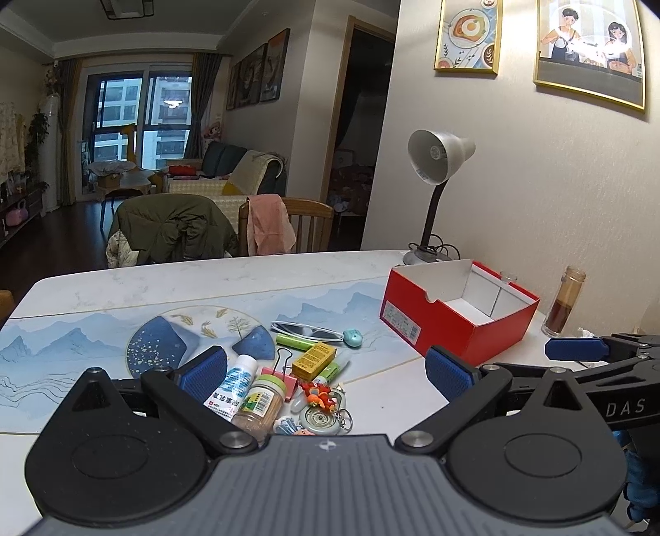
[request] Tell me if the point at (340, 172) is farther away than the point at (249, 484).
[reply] yes
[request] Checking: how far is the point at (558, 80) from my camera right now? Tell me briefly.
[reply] The camera is 583 mm from the point at (558, 80).
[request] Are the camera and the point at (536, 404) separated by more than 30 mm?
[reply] yes
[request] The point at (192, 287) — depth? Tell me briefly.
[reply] Around 614 mm.
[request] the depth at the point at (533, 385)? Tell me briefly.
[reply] Close to 82 mm.
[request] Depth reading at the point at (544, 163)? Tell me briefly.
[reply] Approximately 728 mm.
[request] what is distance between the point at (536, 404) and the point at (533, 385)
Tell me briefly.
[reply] I'd say 22 mm.
